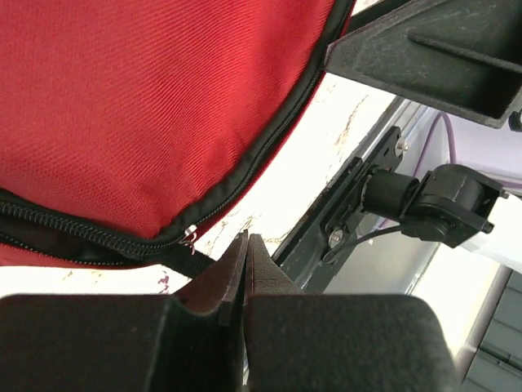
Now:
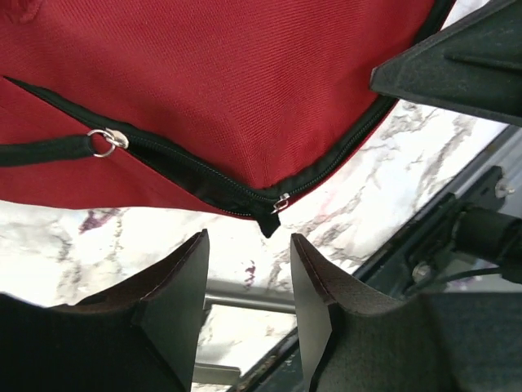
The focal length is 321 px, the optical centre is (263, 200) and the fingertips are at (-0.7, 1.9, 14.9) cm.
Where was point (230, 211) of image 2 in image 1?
[117, 263]
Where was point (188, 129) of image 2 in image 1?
[45, 183]
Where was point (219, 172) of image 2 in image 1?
[95, 227]
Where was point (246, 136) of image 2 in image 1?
[127, 179]
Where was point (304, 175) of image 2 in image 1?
[212, 198]
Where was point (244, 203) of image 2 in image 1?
[135, 256]
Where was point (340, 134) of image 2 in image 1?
[250, 140]
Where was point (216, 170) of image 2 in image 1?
[90, 225]
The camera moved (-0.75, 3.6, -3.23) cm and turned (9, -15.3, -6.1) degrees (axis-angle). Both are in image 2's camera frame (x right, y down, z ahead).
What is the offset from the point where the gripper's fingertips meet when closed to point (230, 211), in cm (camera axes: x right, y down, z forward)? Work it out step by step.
Match in image 1: (117, 263)
Lens distortion: small
Without the rotation = (117, 263) rotated by (-9, 15.3, 6.1) degrees = (200, 299)
Shift in y = 299 - 211 = 88 px
Pixels from centre = 299 - 200 = 99 px
Depth = (focal length × move down - pixels from centre × move ahead) / shift = (321 × 3.6 - 99 × (-3.23)) / 88 = (1155.6 - (-319.77)) / 88 = 1475.37 / 88 = 16.8 cm
Right of the camera = (x - centre x) × depth / focal length = (230 - 263) × 16.8 / 321 = -1.7 cm
Down from the camera = (y - centre y) × depth / focal length = (211 - 200) × 16.8 / 321 = 0.6 cm
From the fingertips = (right, down, depth) - fingertips = (-1.7, 0.6, 16.8) - (-0.7, 1.9, 14.9) = (-1.0, -1.3, 1.9) cm
If I closed now, would that point be between the fingertips? no
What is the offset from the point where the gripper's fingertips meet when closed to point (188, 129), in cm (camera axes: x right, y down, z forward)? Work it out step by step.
Match in image 1: (45, 183)
Lens distortion: small
Without the rotation = (45, 183) rotated by (-9, 15.3, 6.1) degrees = (153, 217)
Shift in y = 217 - 129 = 88 px
Pixels from centre = 217 - 200 = 17 px
Depth = (focal length × move down - pixels from centre × move ahead) / shift = (321 × 3.6 - 17 × (-3.23)) / 88 = (1155.6 - (-54.91)) / 88 = 1210.51 / 88 = 13.8 cm
Right of the camera = (x - centre x) × depth / focal length = (188 - 263) × 13.8 / 321 = -3.2 cm
Down from the camera = (y - centre y) × depth / focal length = (129 - 200) × 13.8 / 321 = -3.1 cm
From the fingertips = (right, down, depth) - fingertips = (-3.2, -3.1, 13.8) - (-0.7, 1.9, 14.9) = (-2.5, -5.0, -1.1) cm
If I closed now, would that point be between the fingertips? no
